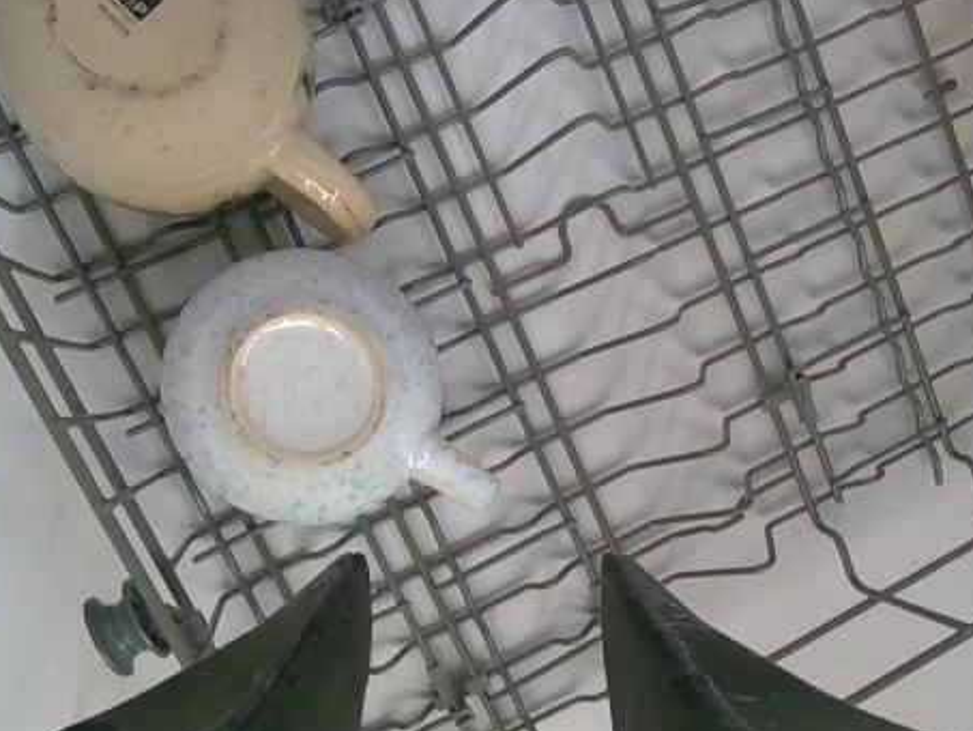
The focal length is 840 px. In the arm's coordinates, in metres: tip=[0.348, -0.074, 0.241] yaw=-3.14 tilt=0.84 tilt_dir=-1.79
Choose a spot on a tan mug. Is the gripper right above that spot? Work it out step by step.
Tan mug: pixel (157, 69)
Going straight down, the gripper lands at: (390, 500)
Error right in the image: about -0.070 m
Error up in the image: about 0.131 m
Image right, in the arm's axes = (cos(yaw), sin(yaw)) = (cos(-3.14), sin(-3.14)) = (-1.000, -0.002)
Image up, in the arm's axes = (-sin(yaw), cos(yaw)) = (0.002, -1.000)
Move = error right * image right + error up * image up = -0.070 * (-1.000, -0.002) + 0.131 * (0.002, -1.000) = (0.070, -0.131) m
Target = tip + move = (0.348, -0.074) + (0.070, -0.131) = (0.418, -0.205) m
Length of the move = sqrt(0.070^2 + (-0.131)^2) = 0.149 m
Lined up (within 0.02 m)? 0.149 >= 0.02, so no
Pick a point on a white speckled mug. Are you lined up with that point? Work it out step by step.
White speckled mug: pixel (301, 383)
Going straight down, the gripper lands at: (390, 500)
Error right in the image: about -0.030 m
Error up in the image: about 0.039 m
Image right, in the arm's axes = (cos(yaw), sin(yaw)) = (cos(-3.14), sin(-3.14)) = (-1.000, -0.002)
Image up, in the arm's axes = (-sin(yaw), cos(yaw)) = (0.002, -1.000)
Move = error right * image right + error up * image up = -0.030 * (-1.000, -0.002) + 0.039 * (0.002, -1.000) = (0.030, -0.039) m
Target = tip + move = (0.348, -0.074) + (0.030, -0.039) = (0.378, -0.113) m
Length of the move = sqrt(0.030^2 + (-0.039)^2) = 0.049 m
Lined up (within 0.02 m)? 0.049 >= 0.02, so no
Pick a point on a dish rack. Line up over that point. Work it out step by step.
Dish rack: pixel (750, 237)
Going straight down, the gripper lands at: (390, 500)
Error right in the image: about 0.182 m
Error up in the image: about 0.113 m
Image right, in the arm's axes = (cos(yaw), sin(yaw)) = (cos(-3.14), sin(-3.14)) = (-1.000, -0.002)
Image up, in the arm's axes = (-sin(yaw), cos(yaw)) = (0.002, -1.000)
Move = error right * image right + error up * image up = 0.182 * (-1.000, -0.002) + 0.113 * (0.002, -1.000) = (-0.182, -0.113) m
Target = tip + move = (0.348, -0.074) + (-0.182, -0.113) = (0.166, -0.187) m
Length of the move = sqrt((-0.182)^2 + (-0.113)^2) = 0.214 m
Lined up already (within 0.02 m)? 0.214 >= 0.02, so no
